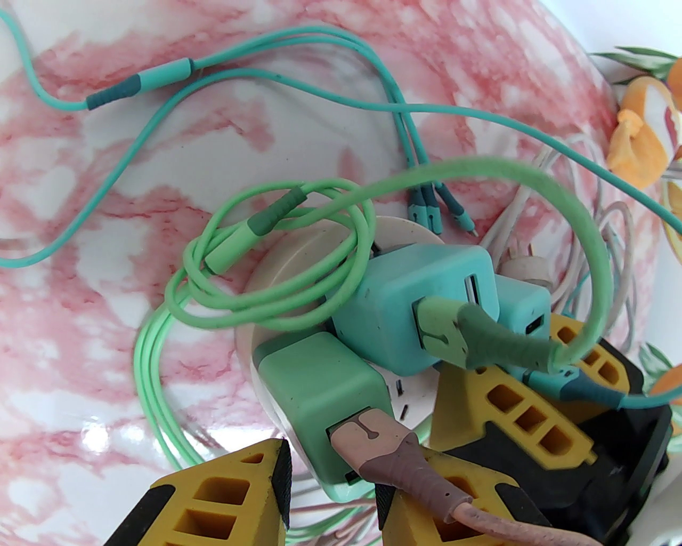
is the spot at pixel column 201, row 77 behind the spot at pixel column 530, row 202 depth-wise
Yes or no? no
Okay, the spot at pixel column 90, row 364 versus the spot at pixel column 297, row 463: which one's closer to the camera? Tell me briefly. The spot at pixel column 90, row 364 is nearer the lens.
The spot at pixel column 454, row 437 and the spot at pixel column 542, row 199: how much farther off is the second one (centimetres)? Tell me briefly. The spot at pixel column 542, row 199 sits 12.3 cm further back.
